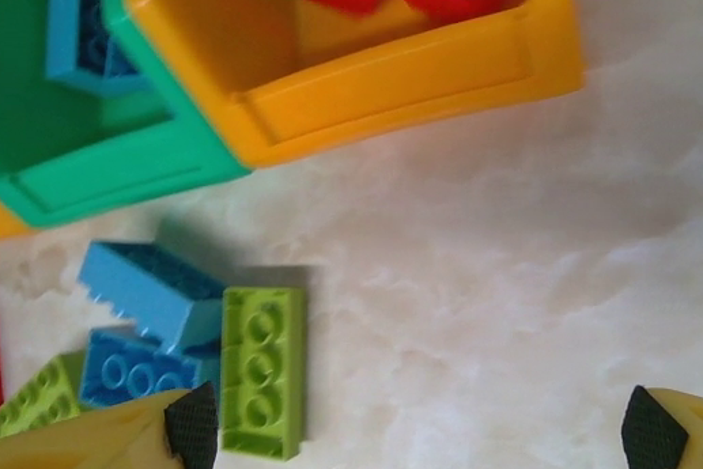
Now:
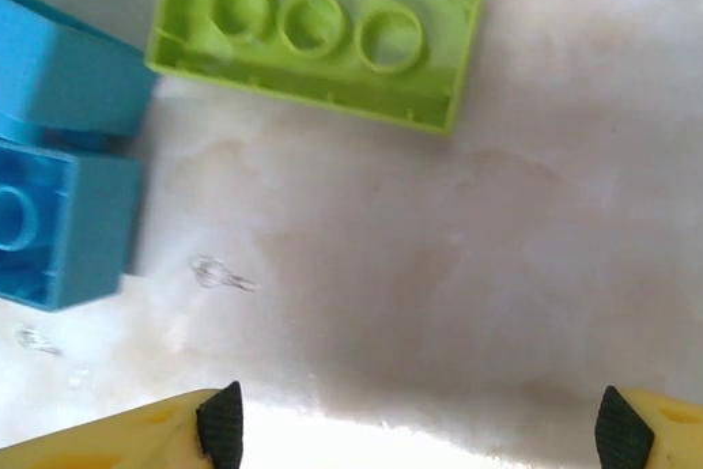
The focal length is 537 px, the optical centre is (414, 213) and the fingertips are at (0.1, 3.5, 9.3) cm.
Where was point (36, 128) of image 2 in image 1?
[183, 348]
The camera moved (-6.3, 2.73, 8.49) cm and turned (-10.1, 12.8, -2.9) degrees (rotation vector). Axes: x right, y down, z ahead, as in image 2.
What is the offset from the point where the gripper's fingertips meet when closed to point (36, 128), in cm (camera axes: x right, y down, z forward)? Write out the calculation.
In image 1: (183, 348)
Lens distortion: small
Without the rotation = (183, 348) rotated by (10.1, -12.8, 2.9) degrees = (27, 245)
Disparity in y = 245 - 128 = 117 px
Pixels from centre = 245 - 213 = 32 px
Depth = (focal length * move down - pixels from centre * move ahead) / disparity = (537 * 2.73 - 32 * 8.49) / 117 = (1466.01 - 271.68) / 117 = 1194.33 / 117 = 10.2 cm
Right of the camera ~ -7.3 cm
Down from the camera ~ -1.7 cm
Offset = (right, down, depth) - fingertips = (-7.3, -1.7, 10.2) - (0.1, 3.5, 9.3) = (-7.4, -5.2, 0.9) cm
Between the fingers? no
